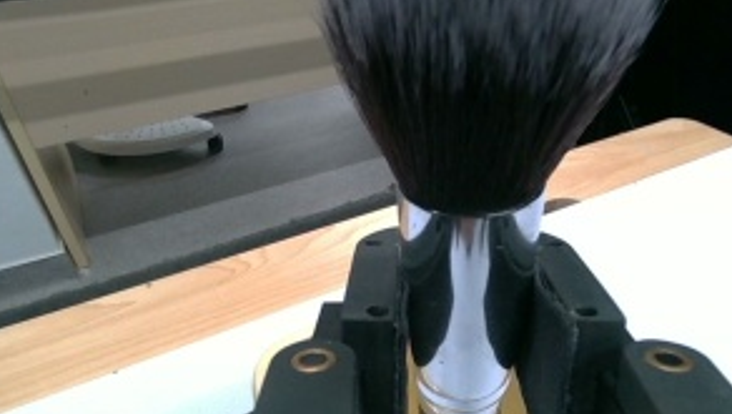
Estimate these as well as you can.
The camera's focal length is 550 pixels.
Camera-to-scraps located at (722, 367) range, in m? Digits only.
not in view
